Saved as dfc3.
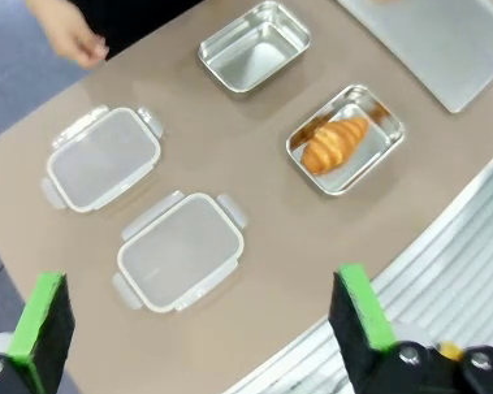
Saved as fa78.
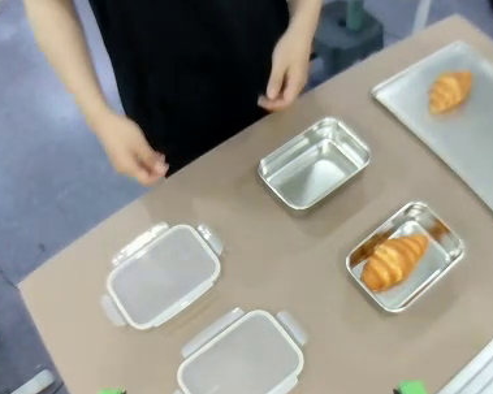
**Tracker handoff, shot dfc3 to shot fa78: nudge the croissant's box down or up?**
down

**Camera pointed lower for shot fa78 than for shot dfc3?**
no

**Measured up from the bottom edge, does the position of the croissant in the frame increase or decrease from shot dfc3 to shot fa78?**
decrease

